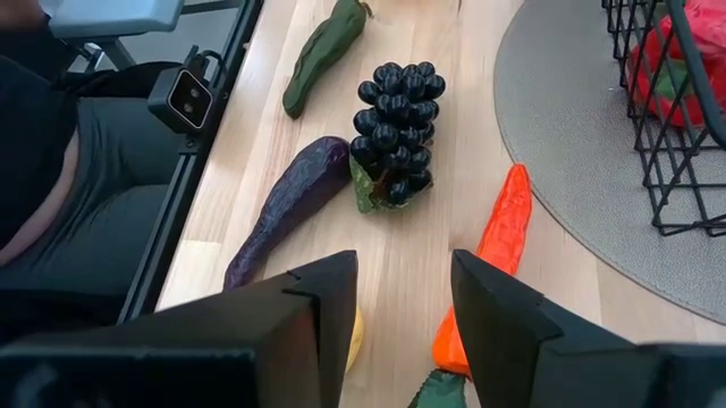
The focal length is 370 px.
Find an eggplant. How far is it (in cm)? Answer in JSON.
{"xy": [315, 176], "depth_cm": 27.5}
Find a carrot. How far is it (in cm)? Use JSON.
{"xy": [500, 248], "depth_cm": 23.2}
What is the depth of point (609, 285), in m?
0.229
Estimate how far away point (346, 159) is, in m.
0.283
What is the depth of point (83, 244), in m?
0.500
